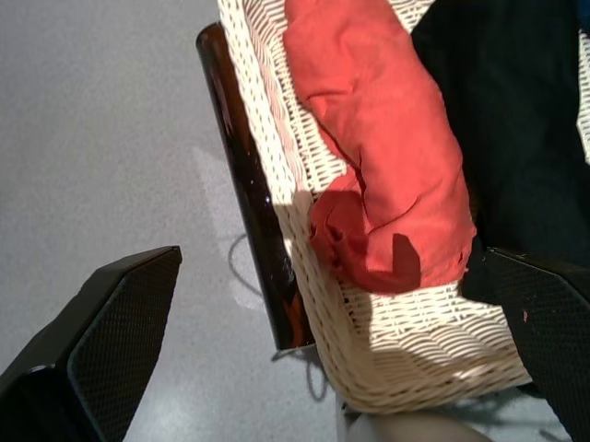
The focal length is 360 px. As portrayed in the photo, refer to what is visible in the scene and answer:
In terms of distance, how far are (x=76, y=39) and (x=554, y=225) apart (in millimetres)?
821

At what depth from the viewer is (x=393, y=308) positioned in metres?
0.26

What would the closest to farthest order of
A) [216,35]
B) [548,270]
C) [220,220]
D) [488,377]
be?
1. [548,270]
2. [488,377]
3. [216,35]
4. [220,220]

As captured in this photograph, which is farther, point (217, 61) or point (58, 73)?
point (58, 73)

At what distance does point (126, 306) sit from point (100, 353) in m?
0.01

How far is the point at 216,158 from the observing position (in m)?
0.63

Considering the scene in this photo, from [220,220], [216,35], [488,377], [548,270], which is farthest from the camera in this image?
[220,220]

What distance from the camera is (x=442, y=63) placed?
0.27m

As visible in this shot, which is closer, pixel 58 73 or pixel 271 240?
pixel 271 240

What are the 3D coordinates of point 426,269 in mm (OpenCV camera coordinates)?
(85, 29, 229)

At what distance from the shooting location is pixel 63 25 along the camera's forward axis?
689 millimetres

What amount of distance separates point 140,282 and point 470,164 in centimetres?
24.6

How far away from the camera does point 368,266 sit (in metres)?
0.23

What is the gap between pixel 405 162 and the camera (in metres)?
0.22

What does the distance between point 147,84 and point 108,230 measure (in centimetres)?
27.6

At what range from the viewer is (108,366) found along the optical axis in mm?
72

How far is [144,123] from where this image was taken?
64.8 centimetres

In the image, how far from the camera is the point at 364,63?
237mm

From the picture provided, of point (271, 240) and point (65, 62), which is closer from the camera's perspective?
point (271, 240)

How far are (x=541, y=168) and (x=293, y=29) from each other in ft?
0.64

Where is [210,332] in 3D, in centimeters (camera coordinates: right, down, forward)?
(-13.8, 18.3, 60.6)

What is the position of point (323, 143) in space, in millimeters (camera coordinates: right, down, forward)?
(23, -62, 275)

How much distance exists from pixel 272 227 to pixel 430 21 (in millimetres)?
200
